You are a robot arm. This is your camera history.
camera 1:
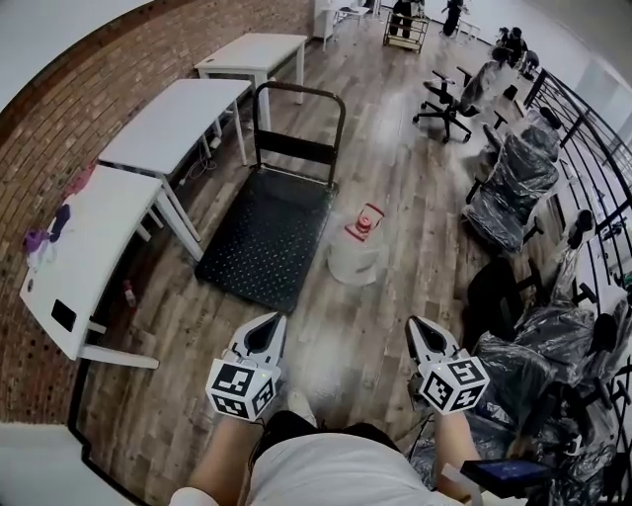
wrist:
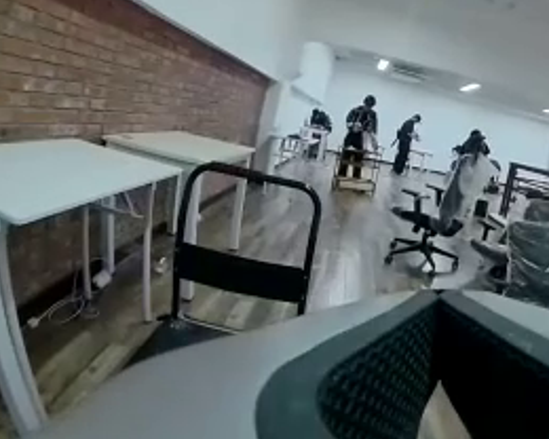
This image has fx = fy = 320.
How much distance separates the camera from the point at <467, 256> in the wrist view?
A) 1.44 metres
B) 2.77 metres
B) 2.77 metres
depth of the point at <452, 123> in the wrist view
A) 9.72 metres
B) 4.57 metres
B) 4.57 metres
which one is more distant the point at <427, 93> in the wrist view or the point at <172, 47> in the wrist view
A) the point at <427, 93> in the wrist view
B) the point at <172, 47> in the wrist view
A) the point at <427, 93> in the wrist view
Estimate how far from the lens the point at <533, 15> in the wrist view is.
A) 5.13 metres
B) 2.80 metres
B) 2.80 metres
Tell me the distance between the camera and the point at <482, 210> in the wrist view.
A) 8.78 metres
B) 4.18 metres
B) 4.18 metres
